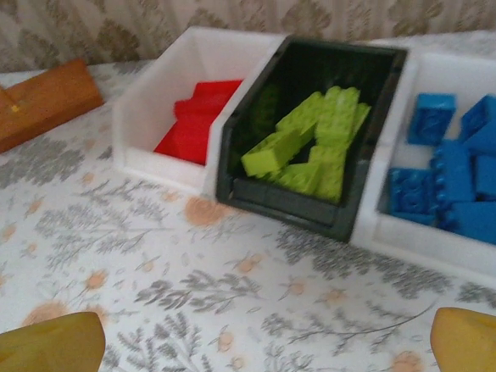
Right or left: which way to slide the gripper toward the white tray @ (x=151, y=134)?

left

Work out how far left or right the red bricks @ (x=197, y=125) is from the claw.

left 6.5 cm

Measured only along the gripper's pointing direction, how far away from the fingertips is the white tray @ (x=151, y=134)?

28.3 cm

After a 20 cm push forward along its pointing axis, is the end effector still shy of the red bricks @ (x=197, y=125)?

yes

